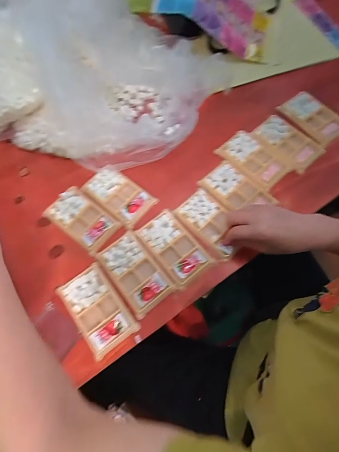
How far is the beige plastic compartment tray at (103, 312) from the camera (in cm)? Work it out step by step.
Opposite edges: (73, 278), (118, 344)
Physical size ≈ 13.3 cm
Size in pixels = sqrt((118 - 73)^2 + (344 - 278)^2) = 80 px
Focal length ≈ 270 px
Depth = focal length * physical size / size in pixels = 270 * 13.3 / 80 = 44.9 cm
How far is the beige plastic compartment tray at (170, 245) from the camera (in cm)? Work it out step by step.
Opposite edges: (153, 218), (197, 276)
Physical size ≈ 12.8 cm
Size in pixels = sqrt((197 - 153)^2 + (276 - 218)^2) = 73 px
Depth = focal length * physical size / size in pixels = 270 * 12.8 / 73 = 47.3 cm
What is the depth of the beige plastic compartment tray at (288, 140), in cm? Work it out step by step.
Opposite edges: (262, 122), (312, 163)
Physical size ≈ 13.3 cm
Size in pixels = sqrt((312 - 262)^2 + (163 - 122)^2) = 65 px
Depth = focal length * physical size / size in pixels = 270 * 13.3 / 65 = 55.2 cm
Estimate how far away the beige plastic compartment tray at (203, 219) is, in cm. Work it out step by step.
Opposite edges: (183, 202), (233, 253)
Physical size ≈ 13.1 cm
Size in pixels = sqrt((233 - 183)^2 + (253 - 202)^2) = 71 px
Depth = focal length * physical size / size in pixels = 270 * 13.1 / 71 = 49.8 cm
